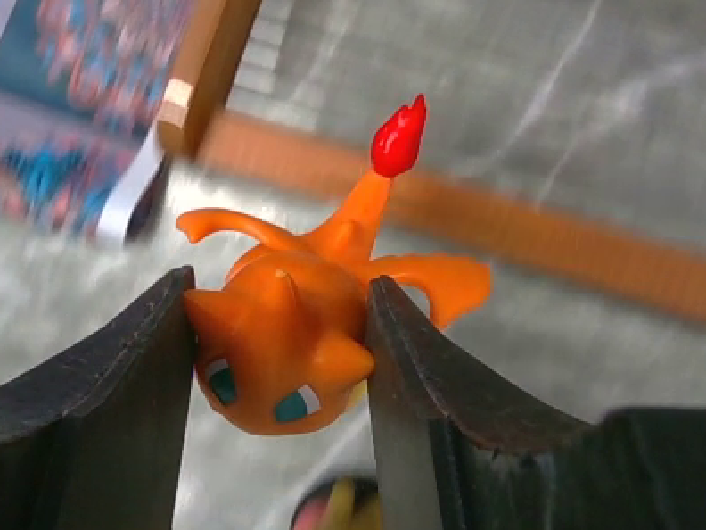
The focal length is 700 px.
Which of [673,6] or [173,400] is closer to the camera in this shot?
[173,400]

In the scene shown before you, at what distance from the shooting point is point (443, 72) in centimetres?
26.7

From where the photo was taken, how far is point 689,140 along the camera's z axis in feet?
0.864

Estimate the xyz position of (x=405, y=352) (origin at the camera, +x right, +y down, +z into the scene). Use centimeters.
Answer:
(0.7, 1.2, 10.1)

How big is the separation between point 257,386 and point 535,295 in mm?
155

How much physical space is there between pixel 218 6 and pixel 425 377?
180 millimetres

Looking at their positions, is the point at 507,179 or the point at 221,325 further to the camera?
the point at 507,179

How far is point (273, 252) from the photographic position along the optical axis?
0.149 metres

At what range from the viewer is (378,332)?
0.383 ft

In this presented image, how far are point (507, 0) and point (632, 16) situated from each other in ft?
0.155

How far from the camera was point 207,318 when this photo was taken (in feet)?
0.434

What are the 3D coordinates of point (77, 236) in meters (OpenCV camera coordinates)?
(-0.108, -0.011, 0.267)

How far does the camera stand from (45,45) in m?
0.270

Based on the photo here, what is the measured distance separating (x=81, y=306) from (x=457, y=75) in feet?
0.557

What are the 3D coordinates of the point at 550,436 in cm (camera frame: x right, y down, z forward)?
(1.9, 1.6, 6.9)

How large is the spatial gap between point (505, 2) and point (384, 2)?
4.7 centimetres

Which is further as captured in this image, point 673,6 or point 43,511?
point 673,6

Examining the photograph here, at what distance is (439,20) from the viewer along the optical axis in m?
0.268

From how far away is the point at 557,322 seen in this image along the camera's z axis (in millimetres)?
262

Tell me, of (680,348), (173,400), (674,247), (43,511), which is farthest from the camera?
(680,348)

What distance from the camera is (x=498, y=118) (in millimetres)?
265

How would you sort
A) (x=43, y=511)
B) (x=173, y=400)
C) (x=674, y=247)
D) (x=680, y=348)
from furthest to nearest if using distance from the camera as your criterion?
(x=680, y=348) > (x=674, y=247) > (x=173, y=400) > (x=43, y=511)
